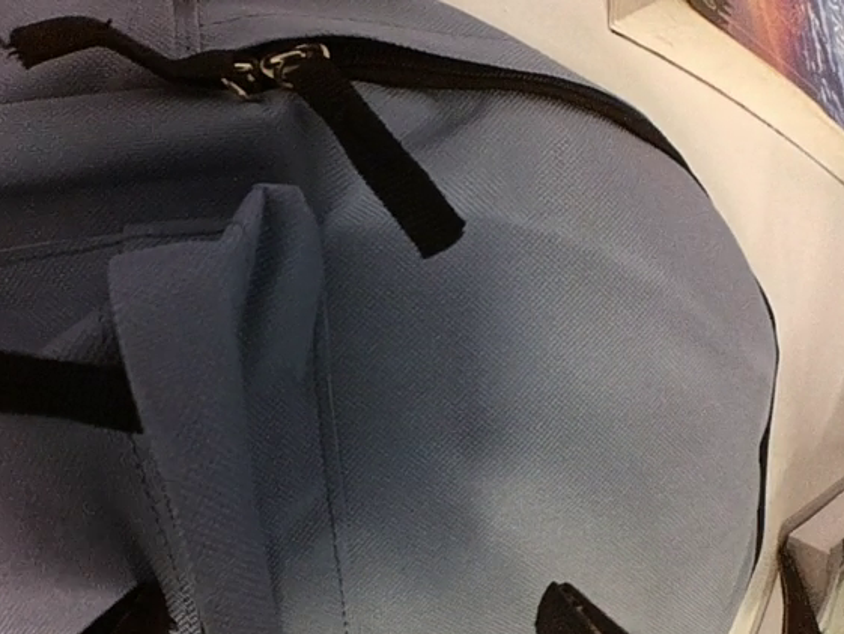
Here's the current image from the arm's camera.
Q: Using column numbers that increase to the right, is the column of the dark zipper at [319, 67] the smaller number compared with the black strap at [5, 383]?
A: no
Q: If I exchange the positions of the black strap at [5, 383] and the dark zipper at [319, 67], which way does the black strap at [5, 383] travel in this photo, right or left?
A: right
Q: Should the photographer's focus distance for the dark zipper at [319, 67] be set nearer or farther compared with that for the black strap at [5, 383]?
A: farther
Q: A gripper starting at the camera moves straight at a fixed speed. Which of the black strap at [5, 383] or the dark zipper at [319, 67] takes more time to reach?
A: the dark zipper
Q: Cropping away the lower part of the picture bit by bit, which of the dark zipper at [319, 67] or the black strap at [5, 383] is the last to remain?
A: the dark zipper
